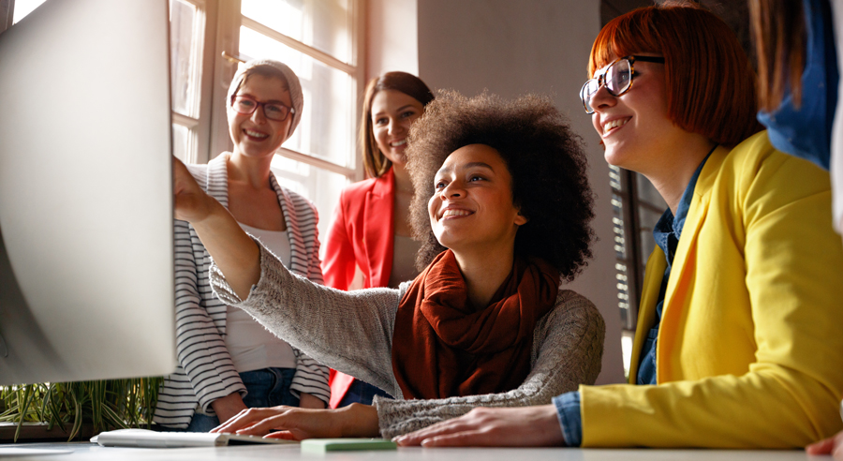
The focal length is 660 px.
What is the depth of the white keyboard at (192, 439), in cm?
86.4
